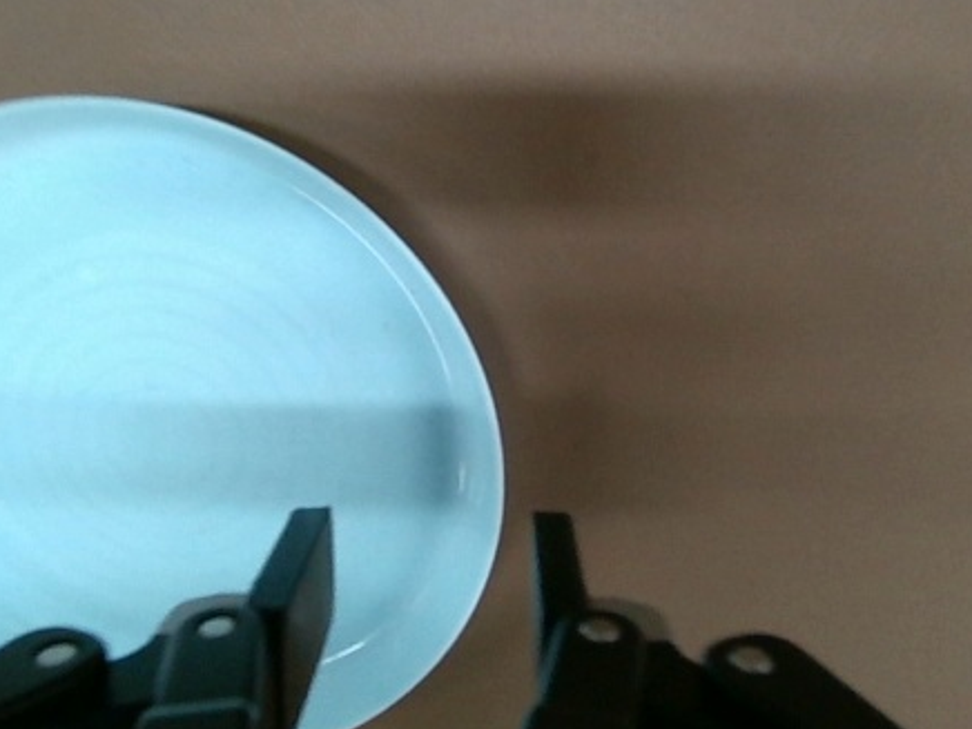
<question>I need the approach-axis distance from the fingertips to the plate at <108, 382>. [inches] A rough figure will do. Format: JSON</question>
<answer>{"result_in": 3}</answer>
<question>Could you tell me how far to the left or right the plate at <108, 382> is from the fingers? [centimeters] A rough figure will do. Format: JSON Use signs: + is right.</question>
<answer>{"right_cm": -9}</answer>
